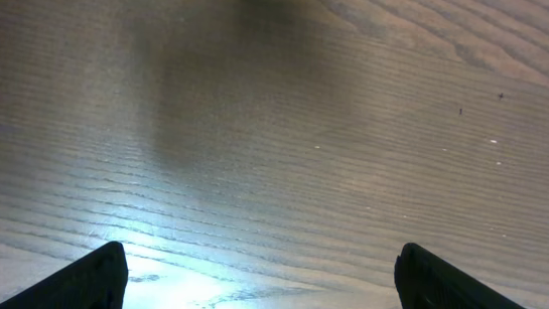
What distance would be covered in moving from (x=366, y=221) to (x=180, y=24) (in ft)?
0.598

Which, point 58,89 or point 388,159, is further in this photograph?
point 388,159

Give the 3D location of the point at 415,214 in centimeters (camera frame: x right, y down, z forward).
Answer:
(10.4, 4.4, 24.7)

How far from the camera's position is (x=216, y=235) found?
212 millimetres

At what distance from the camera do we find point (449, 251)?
25.6 cm

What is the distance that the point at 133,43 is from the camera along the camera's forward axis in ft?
0.628

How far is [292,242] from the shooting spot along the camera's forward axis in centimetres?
22.5

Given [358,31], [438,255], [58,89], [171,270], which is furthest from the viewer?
[438,255]

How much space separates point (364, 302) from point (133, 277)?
0.160 metres

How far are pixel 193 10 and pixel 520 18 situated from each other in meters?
0.250

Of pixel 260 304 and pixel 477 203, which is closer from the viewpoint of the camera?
pixel 260 304

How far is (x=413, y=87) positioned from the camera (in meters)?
0.240

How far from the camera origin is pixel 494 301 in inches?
2.52

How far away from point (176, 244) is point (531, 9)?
1.047 feet

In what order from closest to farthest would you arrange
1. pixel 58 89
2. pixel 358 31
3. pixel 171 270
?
pixel 58 89 → pixel 171 270 → pixel 358 31

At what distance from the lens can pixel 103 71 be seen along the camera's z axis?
7.41 inches

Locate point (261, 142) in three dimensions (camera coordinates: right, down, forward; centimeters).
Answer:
(-0.9, -0.8, 21.5)

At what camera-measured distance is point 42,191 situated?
0.185 m

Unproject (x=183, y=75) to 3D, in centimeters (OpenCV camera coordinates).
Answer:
(-5.7, -4.9, 20.0)

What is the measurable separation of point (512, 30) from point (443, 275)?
26.5cm

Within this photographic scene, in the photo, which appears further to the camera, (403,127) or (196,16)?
(403,127)

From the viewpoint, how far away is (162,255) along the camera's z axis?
0.204 m

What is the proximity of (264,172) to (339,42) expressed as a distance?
0.337 ft
